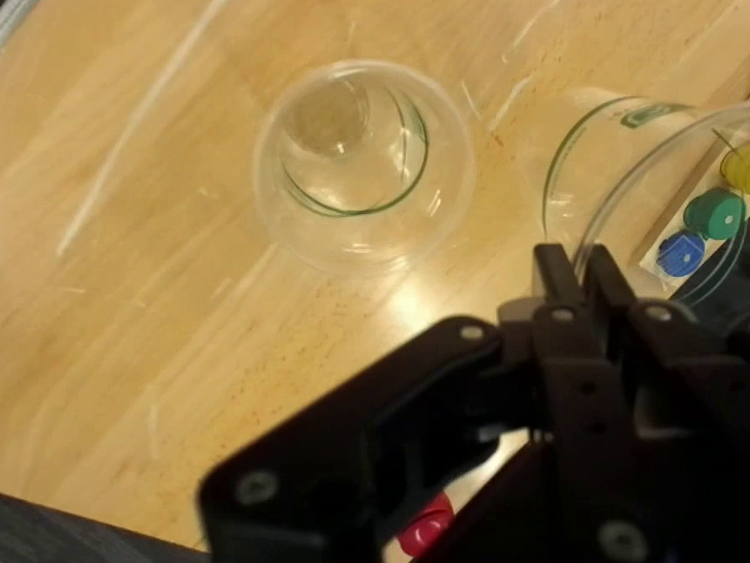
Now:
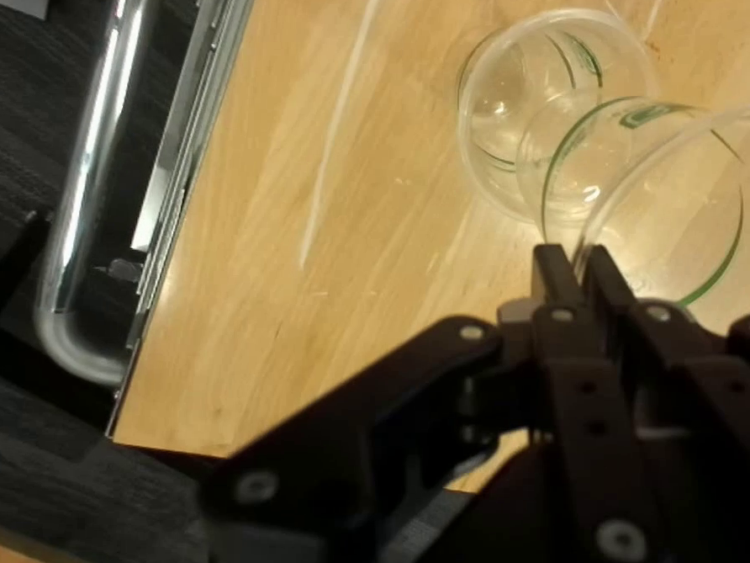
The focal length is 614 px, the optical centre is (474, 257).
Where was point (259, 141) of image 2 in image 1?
[44, 100]
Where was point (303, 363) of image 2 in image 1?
[29, 365]
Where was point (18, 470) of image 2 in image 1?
out of view
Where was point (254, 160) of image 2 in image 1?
[31, 119]
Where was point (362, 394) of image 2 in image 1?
on the gripper
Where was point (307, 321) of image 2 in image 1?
[48, 316]
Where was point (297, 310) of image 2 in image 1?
[38, 301]
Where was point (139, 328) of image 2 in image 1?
out of view
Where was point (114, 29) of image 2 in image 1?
out of view
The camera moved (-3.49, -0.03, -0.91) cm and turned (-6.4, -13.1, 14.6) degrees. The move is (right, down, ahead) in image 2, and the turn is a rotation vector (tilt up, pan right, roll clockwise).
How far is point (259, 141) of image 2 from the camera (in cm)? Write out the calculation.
Same point in image 1: (44, 100)
Lens distortion: small
With the camera's turn undone = (44, 100) rotated by (6.4, 13.1, -14.6) degrees = (189, 137)
Shift in x = 189 - 259 = -70 px
Pixels from centre = 189 - 474 = -285 px
Depth = (focal length * move right - pixels from centre * move ahead) / shift = (614 * (-3.49) - (-285) * (-0.91)) / (-70) = (-2142.86 - 259.35) / (-70) = -2402.21 / (-70) = 34.3 cm
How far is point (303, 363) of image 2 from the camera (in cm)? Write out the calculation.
Same point in image 1: (29, 365)
Lens distortion: small
With the camera's turn undone = (29, 365) rotated by (6.4, 13.1, -14.6) degrees = (247, 365)
Shift in x = 247 - 303 = -56 px
Pixels from centre = 247 - 474 = -227 px
Depth = (focal length * move right - pixels from centre * move ahead) / shift = (614 * (-3.49) - (-227) * (-0.91)) / (-56) = (-2142.86 - 206.57) / (-56) = -2349.43 / (-56) = 42.0 cm
